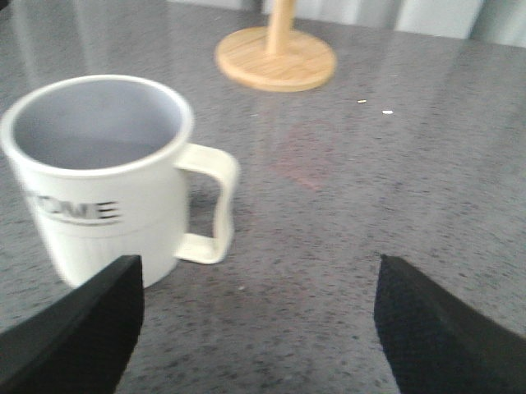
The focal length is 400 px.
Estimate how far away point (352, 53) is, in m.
0.488
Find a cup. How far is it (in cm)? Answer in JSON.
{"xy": [106, 176], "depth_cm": 16.5}
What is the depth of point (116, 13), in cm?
51.2
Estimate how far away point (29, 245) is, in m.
0.254
